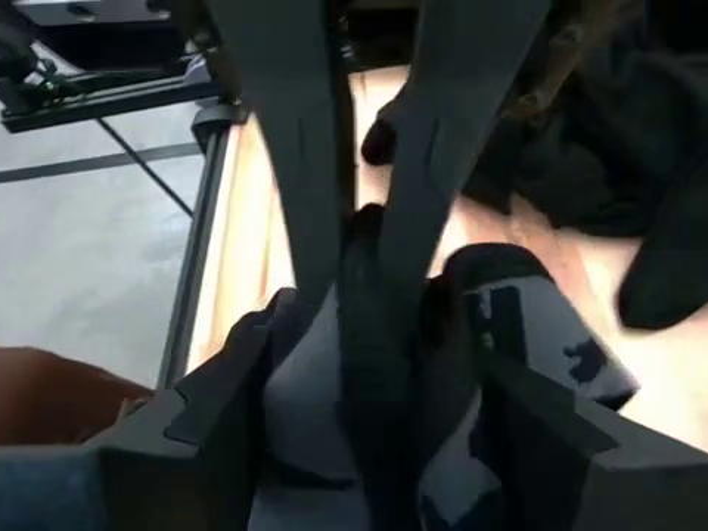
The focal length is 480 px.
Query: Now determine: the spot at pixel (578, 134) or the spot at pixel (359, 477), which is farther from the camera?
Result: The spot at pixel (578, 134)
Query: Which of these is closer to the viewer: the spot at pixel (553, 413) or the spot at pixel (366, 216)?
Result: The spot at pixel (553, 413)
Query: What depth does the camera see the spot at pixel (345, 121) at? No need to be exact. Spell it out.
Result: Eighty-eight millimetres
